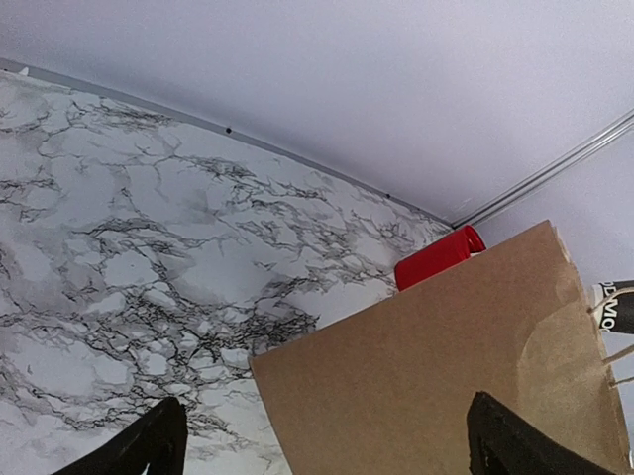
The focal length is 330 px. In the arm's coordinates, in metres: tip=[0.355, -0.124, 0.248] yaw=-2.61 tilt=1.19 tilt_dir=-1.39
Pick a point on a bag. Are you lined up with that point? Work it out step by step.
Bag: pixel (369, 396)
Where the gripper would land if it went straight down: (152, 427)
Offset right in the image ≈ 0.129 m
Offset up in the image ≈ 0.034 m
Image right, in the arm's axes = (cos(yaw), sin(yaw)) = (cos(-2.61), sin(-2.61)) = (-0.862, -0.507)
Image up, in the arm's axes = (-sin(yaw), cos(yaw)) = (0.507, -0.862)
Move = offset right × image right + offset up × image up = 0.129 × (-0.862, -0.507) + 0.034 × (0.507, -0.862) = (-0.094, -0.095) m
Goal = tip + move = (0.355, -0.124) + (-0.094, -0.095) = (0.261, -0.219) m
Distance to move = √((-0.094)² + (-0.095)²) = 0.134 m
Lined up (within 0.02 m)? 0.134 ≥ 0.02, so no
